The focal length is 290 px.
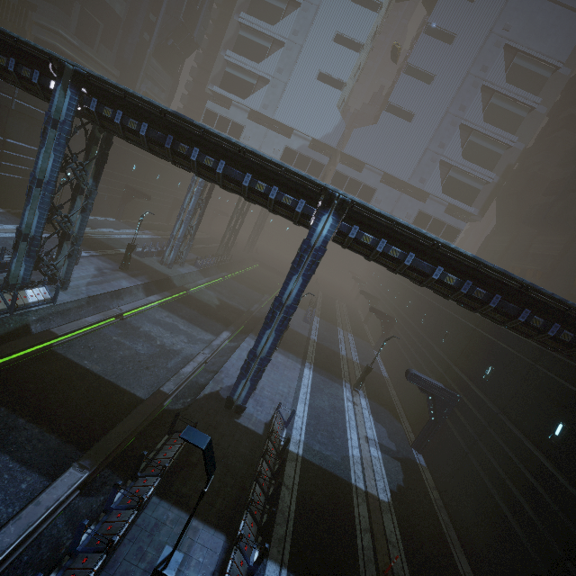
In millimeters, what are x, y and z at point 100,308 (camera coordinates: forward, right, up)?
(19719, -12848, -1386)

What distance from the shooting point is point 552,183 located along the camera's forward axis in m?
40.1

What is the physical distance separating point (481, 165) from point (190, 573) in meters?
59.2

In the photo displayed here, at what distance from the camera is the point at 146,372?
54.4 feet

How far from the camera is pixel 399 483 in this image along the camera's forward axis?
1588cm

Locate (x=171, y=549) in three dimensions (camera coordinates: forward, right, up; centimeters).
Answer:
(652, -264, -592)

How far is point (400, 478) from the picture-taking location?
1636cm

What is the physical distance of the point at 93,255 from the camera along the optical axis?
82.5ft

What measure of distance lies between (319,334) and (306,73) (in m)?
43.9

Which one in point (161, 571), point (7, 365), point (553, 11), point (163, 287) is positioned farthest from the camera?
point (553, 11)

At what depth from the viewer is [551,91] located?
152ft

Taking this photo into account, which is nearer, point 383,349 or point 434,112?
point 383,349

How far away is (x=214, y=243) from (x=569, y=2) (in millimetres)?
64870

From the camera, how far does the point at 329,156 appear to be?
5369 centimetres

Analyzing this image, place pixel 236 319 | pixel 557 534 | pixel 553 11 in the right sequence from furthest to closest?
1. pixel 553 11
2. pixel 236 319
3. pixel 557 534

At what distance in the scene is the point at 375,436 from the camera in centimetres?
1916

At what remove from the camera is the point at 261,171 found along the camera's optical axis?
12641 mm

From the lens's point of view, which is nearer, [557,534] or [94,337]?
[557,534]

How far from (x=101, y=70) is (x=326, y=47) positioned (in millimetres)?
34727

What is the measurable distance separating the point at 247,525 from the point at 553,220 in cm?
4656

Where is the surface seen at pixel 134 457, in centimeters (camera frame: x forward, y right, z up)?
(1143, -609, -673)

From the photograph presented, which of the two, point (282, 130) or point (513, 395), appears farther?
point (282, 130)

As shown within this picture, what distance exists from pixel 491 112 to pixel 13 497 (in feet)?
213
